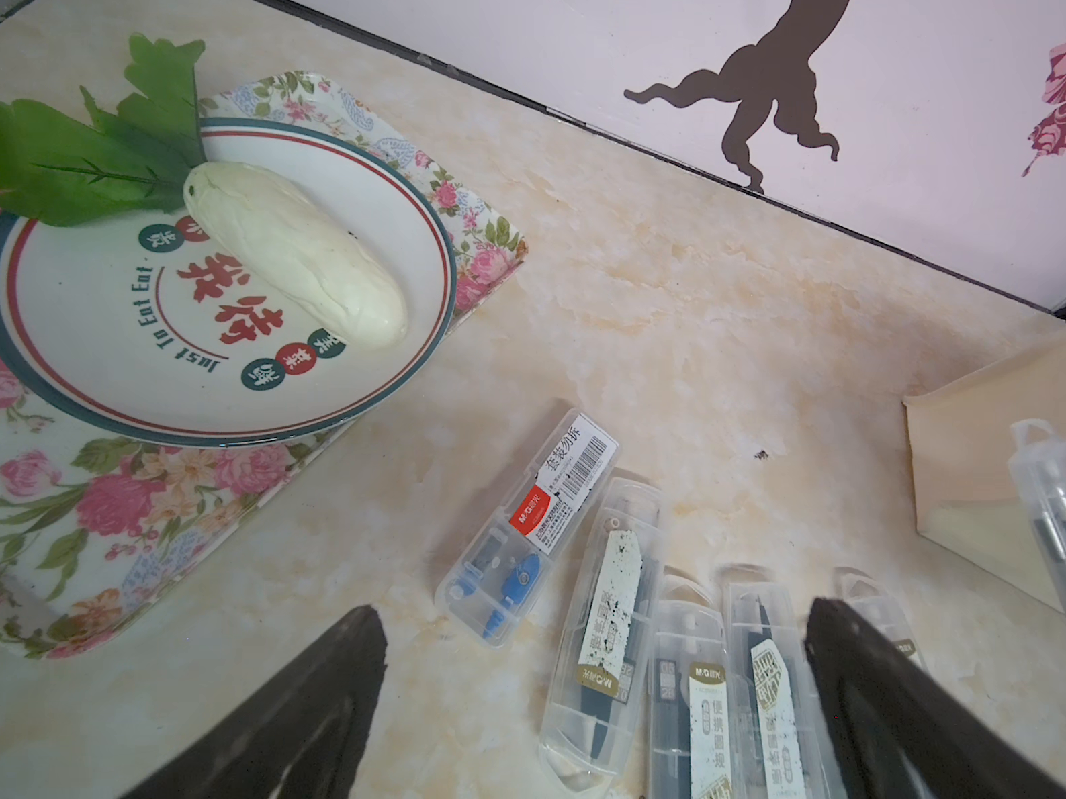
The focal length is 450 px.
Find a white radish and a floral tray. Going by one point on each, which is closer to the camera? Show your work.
White radish: pixel (290, 250), depth ≈ 21.6 cm
Floral tray: pixel (115, 495), depth ≈ 19.3 cm
Compare the depths: 19.3 < 21.6
Closer to the camera: floral tray
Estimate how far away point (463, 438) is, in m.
0.262
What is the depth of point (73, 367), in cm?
19.3
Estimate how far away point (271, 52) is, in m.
0.341
